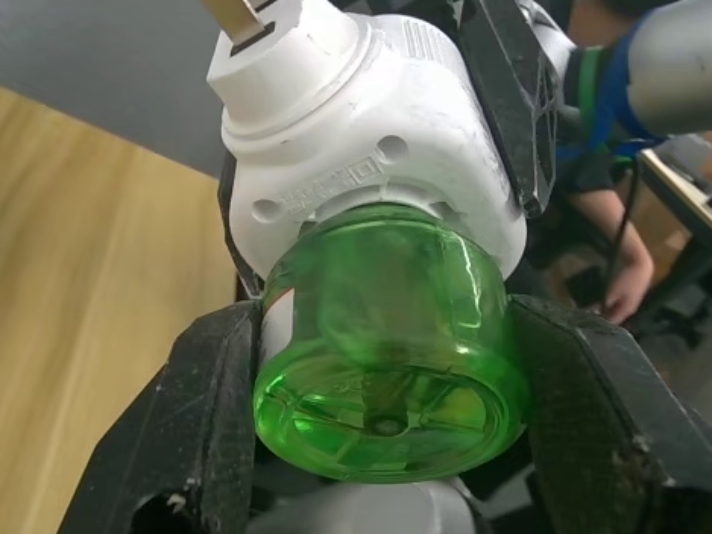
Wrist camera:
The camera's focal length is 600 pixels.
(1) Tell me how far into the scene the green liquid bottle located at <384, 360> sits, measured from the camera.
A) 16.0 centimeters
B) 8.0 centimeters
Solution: B)
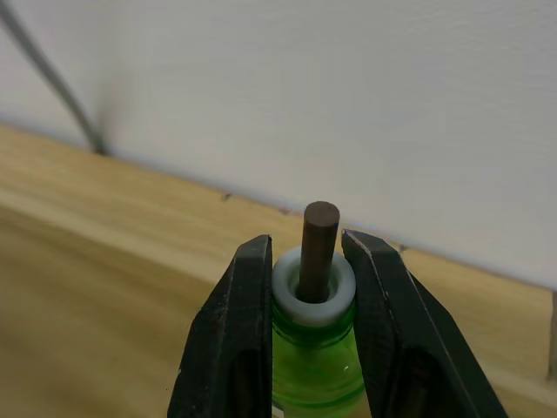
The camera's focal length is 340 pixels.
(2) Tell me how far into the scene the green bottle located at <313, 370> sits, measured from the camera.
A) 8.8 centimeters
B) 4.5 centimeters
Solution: A)
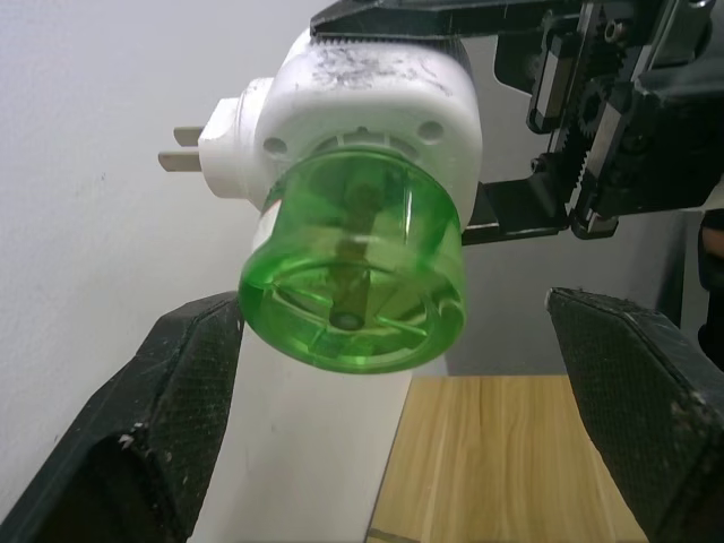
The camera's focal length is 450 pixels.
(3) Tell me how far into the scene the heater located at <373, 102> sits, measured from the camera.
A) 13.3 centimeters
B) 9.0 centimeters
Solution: B)
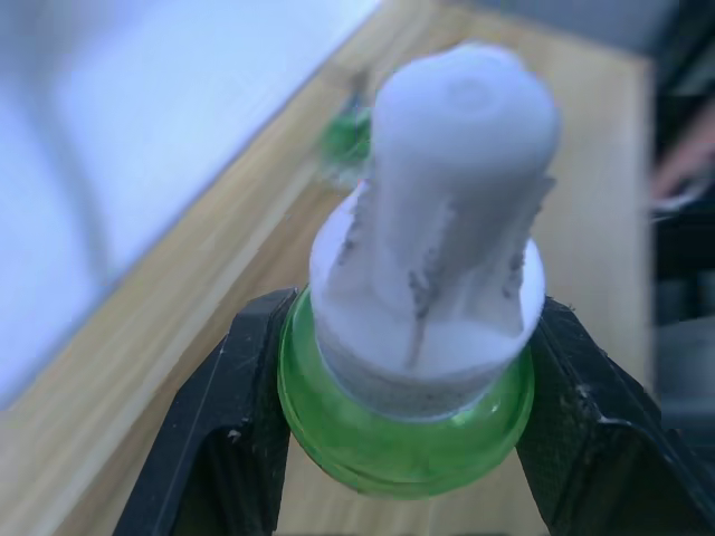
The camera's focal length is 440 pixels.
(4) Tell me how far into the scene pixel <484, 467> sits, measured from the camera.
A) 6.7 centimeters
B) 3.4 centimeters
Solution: A)
